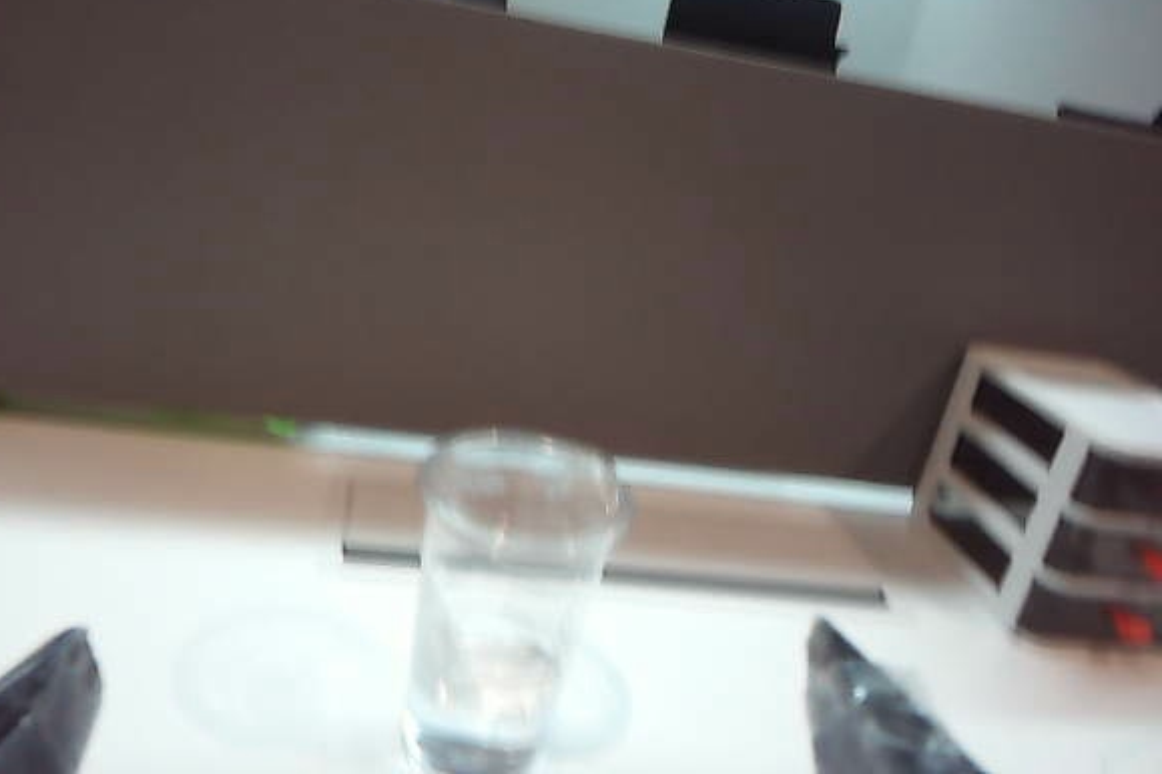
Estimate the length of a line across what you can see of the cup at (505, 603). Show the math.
Physical size ≈ 7.4 cm
Edge pixels: (418, 597), (588, 609)
Apparent size = √((588 − 418)² + (609 − 597)²) = 170 px
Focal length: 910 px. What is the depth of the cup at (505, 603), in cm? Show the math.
Depth = focal length × physical size / apparent size = 910 × 7.4 / 170 = 39.6 cm
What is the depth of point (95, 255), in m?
0.611
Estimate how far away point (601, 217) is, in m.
0.644
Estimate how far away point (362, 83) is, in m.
0.592
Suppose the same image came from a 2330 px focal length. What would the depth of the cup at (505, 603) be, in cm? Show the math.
Depth = focal length × physical size / apparent size = 2330 × 7.4 / 170 = 101.4 cm
